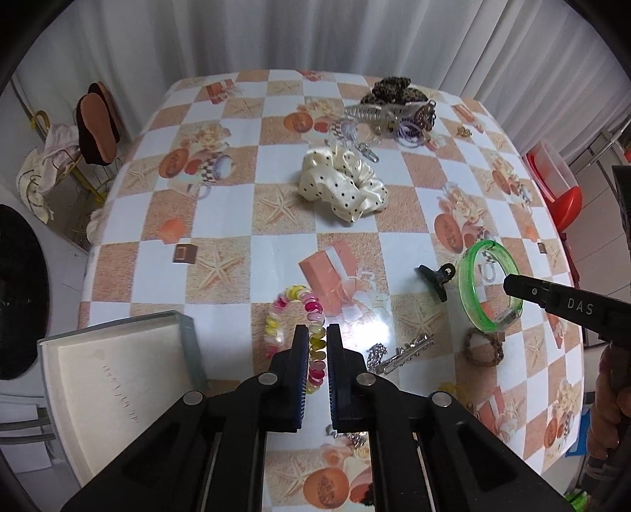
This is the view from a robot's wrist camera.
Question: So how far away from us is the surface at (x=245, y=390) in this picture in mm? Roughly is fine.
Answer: 66

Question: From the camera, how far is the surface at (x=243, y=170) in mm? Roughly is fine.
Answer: 257

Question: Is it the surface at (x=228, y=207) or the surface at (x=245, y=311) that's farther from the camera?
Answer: surface at (x=228, y=207)

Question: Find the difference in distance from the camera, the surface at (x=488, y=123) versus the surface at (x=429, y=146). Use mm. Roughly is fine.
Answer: 67

